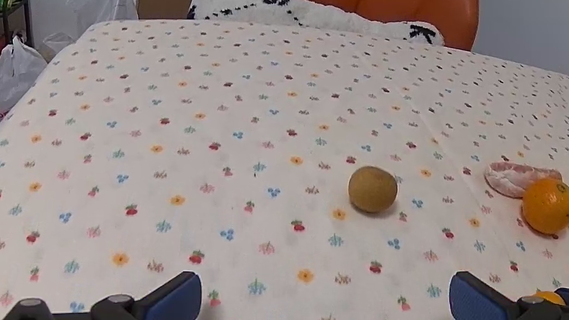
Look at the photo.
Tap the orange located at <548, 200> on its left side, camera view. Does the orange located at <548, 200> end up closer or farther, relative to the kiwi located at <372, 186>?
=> farther
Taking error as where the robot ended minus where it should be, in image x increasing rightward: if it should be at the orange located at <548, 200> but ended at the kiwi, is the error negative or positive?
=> negative
